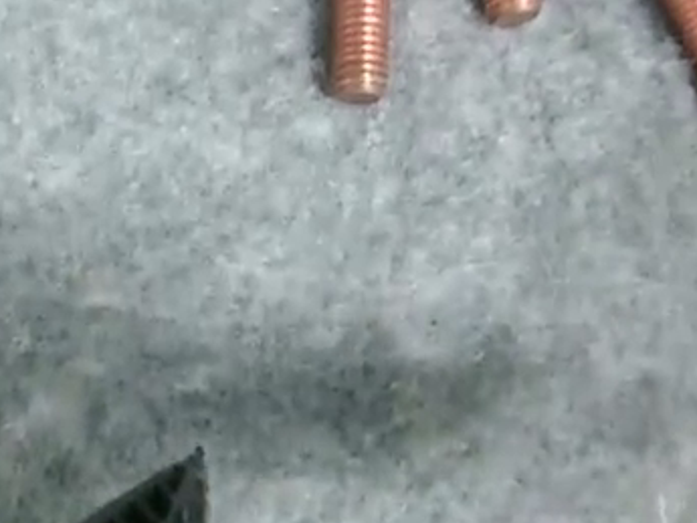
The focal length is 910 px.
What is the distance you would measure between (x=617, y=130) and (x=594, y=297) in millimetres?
29

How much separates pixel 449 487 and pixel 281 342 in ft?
0.118

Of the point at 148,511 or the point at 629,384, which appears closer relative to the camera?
the point at 148,511

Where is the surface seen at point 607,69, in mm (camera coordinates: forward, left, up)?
(166, -44, 32)

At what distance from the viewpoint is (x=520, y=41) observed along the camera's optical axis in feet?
0.538

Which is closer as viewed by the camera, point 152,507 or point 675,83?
point 152,507

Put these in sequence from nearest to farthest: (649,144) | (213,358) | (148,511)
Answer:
(148,511)
(213,358)
(649,144)

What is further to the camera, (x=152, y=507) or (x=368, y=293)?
(x=368, y=293)

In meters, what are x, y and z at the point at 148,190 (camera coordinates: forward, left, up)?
(0.148, 0.032, 0.012)

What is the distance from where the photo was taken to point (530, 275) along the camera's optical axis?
0.156 meters

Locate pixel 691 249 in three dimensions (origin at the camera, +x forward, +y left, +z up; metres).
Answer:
(0.162, -0.058, 0.002)

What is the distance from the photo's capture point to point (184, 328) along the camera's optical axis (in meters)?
0.144

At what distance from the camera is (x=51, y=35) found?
0.149m

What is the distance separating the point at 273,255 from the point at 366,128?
0.088 ft

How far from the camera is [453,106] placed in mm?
160

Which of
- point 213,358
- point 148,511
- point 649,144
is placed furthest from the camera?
point 649,144

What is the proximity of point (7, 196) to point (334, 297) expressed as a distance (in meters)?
0.055

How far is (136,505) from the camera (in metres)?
0.113

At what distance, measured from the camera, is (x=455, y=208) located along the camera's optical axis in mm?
156

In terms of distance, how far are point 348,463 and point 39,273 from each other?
58mm

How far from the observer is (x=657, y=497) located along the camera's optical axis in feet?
0.501

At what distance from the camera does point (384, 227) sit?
0.154m
